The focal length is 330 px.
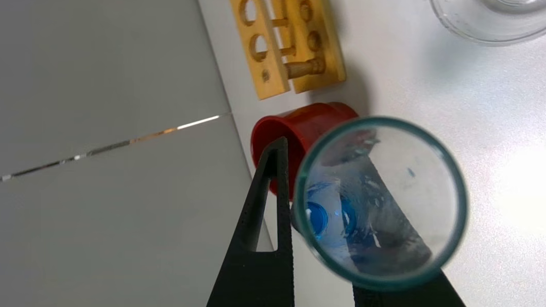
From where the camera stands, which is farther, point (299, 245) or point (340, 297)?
point (299, 245)

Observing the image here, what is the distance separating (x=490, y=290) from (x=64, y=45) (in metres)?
0.491

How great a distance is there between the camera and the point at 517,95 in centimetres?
22.4

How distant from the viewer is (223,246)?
482 mm

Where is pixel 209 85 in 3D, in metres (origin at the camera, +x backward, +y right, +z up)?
(-0.478, -0.089, 0.097)

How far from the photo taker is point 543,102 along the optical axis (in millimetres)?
214

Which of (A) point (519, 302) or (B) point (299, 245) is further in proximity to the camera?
(B) point (299, 245)

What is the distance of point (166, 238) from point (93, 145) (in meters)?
0.144

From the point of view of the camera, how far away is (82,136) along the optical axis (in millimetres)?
378

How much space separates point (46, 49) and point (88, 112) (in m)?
0.075

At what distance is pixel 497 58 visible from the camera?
227mm

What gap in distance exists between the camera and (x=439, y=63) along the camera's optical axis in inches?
10.10

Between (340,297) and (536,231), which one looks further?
(340,297)

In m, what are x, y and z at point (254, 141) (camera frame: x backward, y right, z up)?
(-0.322, -0.018, 0.011)

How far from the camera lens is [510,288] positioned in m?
0.268

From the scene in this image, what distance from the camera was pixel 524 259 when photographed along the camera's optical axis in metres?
0.252

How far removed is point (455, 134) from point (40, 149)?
40.2 centimetres

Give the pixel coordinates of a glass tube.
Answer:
(381,204)
